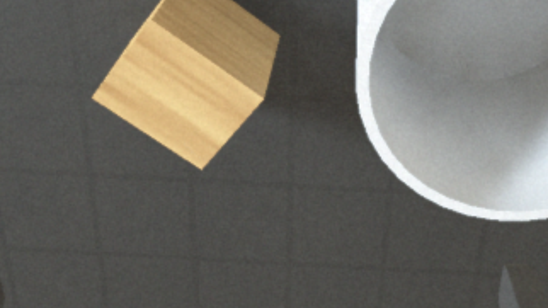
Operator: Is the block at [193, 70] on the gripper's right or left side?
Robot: My answer: left.
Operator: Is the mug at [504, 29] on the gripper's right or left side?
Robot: My answer: right.
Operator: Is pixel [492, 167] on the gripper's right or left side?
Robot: My answer: right.
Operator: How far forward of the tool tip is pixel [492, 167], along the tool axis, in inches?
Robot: I'd say 3.6 in.
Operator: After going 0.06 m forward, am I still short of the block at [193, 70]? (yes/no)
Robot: Yes.
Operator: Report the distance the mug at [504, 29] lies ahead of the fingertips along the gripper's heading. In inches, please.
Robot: Around 5.8 in forward.
